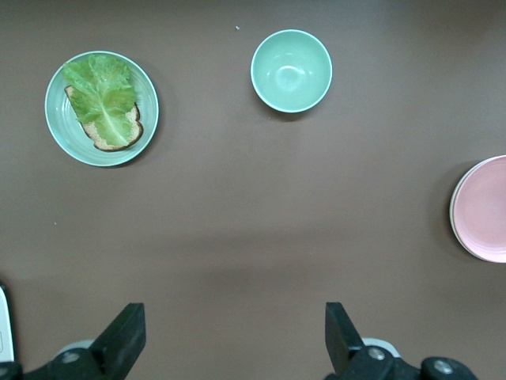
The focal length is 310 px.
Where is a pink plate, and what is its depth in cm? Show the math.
Location: (478, 199)
Edges: (477, 165), (477, 256)
Size in pixels = 256 - 165 = 91 px
Actual size ≈ 16.8 cm
Distance from the camera = focal length · actual size / size in pixels = 310 · 16.8 / 91 = 57.2 cm
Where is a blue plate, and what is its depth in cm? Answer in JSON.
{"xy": [66, 128], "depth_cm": 55.1}
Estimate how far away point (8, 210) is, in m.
0.574
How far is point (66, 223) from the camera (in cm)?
57.6
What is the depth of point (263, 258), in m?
0.580
